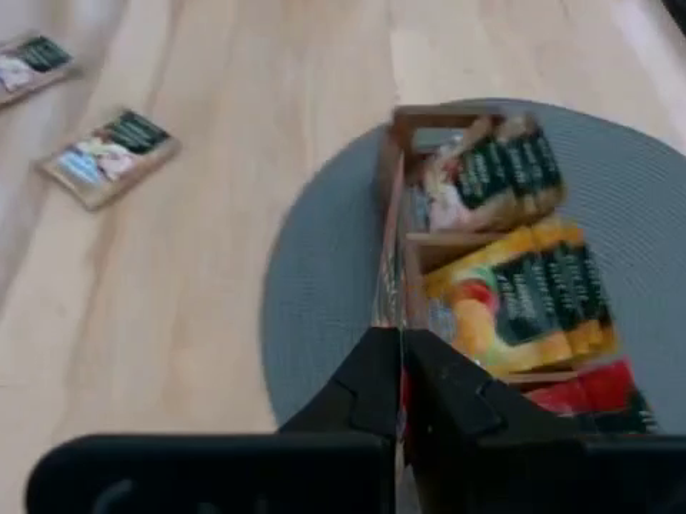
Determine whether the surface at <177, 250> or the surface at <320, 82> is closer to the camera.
the surface at <177, 250>
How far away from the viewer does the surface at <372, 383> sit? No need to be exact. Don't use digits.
seven centimetres
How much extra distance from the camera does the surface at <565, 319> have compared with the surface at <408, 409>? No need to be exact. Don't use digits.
eleven centimetres
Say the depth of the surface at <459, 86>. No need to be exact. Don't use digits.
thirty-nine centimetres
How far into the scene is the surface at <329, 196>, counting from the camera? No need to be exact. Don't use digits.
thirty-two centimetres
